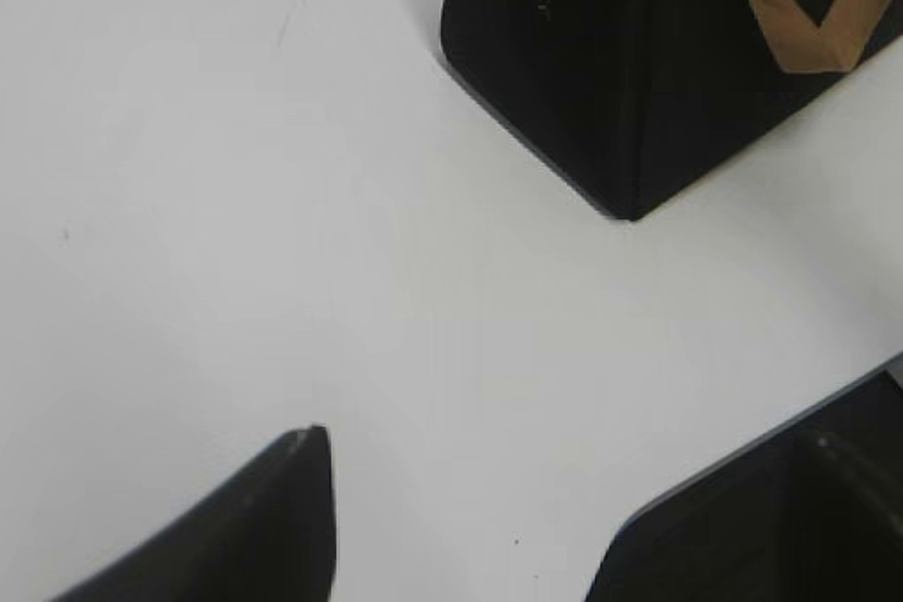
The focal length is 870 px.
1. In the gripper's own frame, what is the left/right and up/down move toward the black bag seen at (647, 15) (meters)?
You'd move 0.038 meters to the right and 0.044 meters up.
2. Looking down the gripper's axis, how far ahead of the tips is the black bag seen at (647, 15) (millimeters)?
265 millimeters or so.
